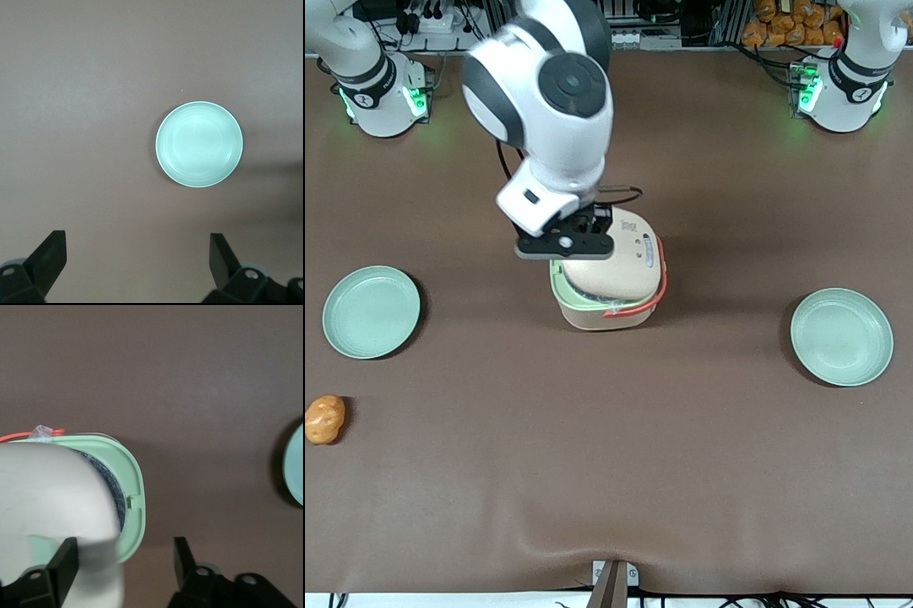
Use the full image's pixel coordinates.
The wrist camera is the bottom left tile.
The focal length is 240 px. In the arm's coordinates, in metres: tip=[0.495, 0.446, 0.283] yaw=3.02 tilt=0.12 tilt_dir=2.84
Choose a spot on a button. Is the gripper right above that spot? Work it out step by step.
Button: pixel (42, 546)
Going straight down, the gripper lands at: (122, 492)
Offset right in the picture ≈ -0.054 m
Offset up in the picture ≈ -0.002 m
Picture right, in the arm's axes = (cos(yaw), sin(yaw)) = (cos(3.02), sin(3.02)) = (-0.993, 0.121)
Picture up, in the arm's axes = (-sin(yaw), cos(yaw)) = (-0.121, -0.993)
Move = offset right × picture right + offset up × picture up = -0.054 × (-0.993, 0.121) + (-0.002) × (-0.121, -0.993) = (0.054, -0.005) m
Goal = tip + move = (0.495, 0.446) + (0.054, -0.005) = (0.549, 0.441) m
Distance to move = √(0.054² + (-0.005)²) = 0.054 m
Lined up (within 0.02 m)? 0.054 ≥ 0.02, so no
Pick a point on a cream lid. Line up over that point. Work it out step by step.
Cream lid: pixel (19, 495)
Going straight down, the gripper lands at: (122, 492)
Offset right in the picture ≈ -0.067 m
Offset up in the picture ≈ 0.030 m
Picture right, in the arm's axes = (cos(yaw), sin(yaw)) = (cos(3.02), sin(3.02)) = (-0.993, 0.121)
Picture up, in the arm's axes = (-sin(yaw), cos(yaw)) = (-0.121, -0.993)
Move = offset right × picture right + offset up × picture up = -0.067 × (-0.993, 0.121) + 0.030 × (-0.121, -0.993) = (0.063, -0.038) m
Goal = tip + move = (0.495, 0.446) + (0.063, -0.038) = (0.558, 0.408) m
Distance to move = √(0.063² + (-0.038)²) = 0.074 m
Lined up before moving (within 0.02 m)? 0.074 ≥ 0.02, so no
